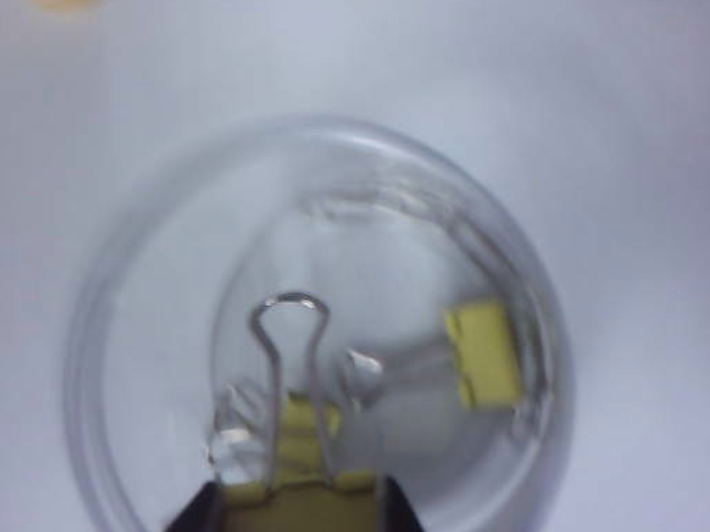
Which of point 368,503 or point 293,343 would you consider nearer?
point 368,503

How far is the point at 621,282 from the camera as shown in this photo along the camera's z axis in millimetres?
168

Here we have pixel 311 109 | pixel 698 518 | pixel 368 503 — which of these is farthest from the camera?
pixel 311 109

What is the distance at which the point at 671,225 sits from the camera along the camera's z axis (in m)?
0.166

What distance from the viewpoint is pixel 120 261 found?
20.4cm

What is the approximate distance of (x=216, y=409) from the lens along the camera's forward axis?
0.629 ft

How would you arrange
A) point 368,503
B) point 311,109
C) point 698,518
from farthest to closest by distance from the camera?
point 311,109
point 698,518
point 368,503

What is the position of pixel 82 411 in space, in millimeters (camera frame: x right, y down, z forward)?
(-85, 46, 202)

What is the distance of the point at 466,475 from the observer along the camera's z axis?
0.173 meters

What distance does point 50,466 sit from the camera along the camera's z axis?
202 millimetres

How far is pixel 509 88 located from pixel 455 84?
0.016m

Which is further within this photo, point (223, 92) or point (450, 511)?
point (223, 92)

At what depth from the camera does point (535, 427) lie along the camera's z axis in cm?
17.0

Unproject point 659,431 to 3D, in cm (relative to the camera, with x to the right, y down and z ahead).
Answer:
(7.9, 4.3, 16.4)

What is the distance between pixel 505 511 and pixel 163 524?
0.100 m

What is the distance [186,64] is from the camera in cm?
20.3

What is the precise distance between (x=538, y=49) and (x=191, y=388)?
0.143 meters

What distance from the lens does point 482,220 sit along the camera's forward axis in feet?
0.581

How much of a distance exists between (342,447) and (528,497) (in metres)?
0.052

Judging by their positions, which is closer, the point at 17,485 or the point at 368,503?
the point at 368,503

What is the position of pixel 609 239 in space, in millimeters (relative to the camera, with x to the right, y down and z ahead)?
(69, -7, 169)

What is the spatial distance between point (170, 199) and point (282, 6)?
0.231 feet

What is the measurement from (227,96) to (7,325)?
0.342 feet
